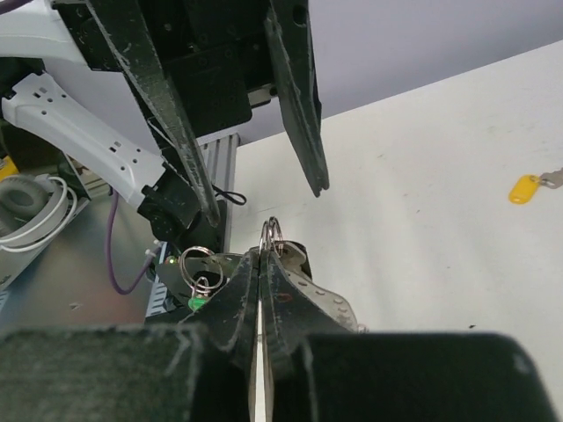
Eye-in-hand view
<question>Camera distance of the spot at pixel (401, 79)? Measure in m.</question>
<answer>Close to 0.738 m.</answer>
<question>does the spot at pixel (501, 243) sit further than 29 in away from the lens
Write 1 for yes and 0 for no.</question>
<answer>0</answer>
